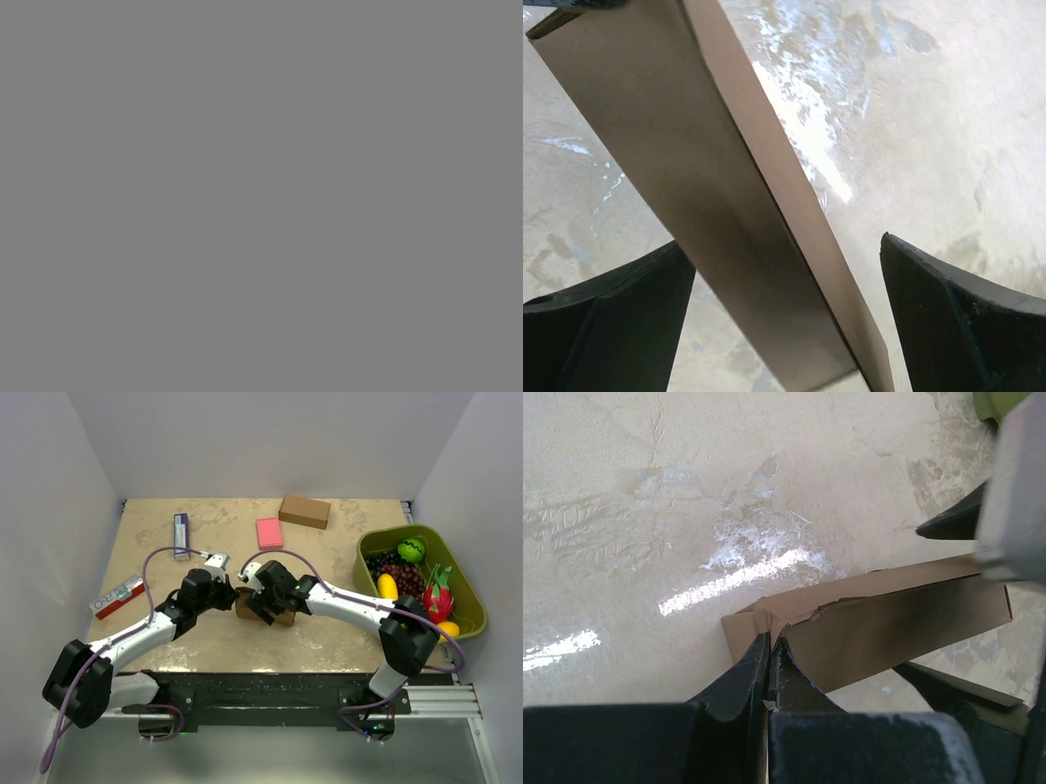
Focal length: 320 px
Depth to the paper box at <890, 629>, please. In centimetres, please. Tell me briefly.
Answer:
I'd estimate 18.5 cm.
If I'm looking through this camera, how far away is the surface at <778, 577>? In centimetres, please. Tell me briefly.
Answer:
It's about 26.5 cm away.
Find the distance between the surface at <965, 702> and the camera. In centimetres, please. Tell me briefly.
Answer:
Looks like 13.6 cm.
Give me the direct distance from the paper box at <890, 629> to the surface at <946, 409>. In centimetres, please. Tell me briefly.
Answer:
I'd say 32.5 cm.
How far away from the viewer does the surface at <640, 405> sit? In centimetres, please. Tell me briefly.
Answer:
I'd estimate 24.7 cm.
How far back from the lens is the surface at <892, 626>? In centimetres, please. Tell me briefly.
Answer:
18.5 cm or so.
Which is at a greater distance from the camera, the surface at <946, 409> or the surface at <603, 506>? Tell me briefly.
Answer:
The surface at <946, 409> is the farther one.
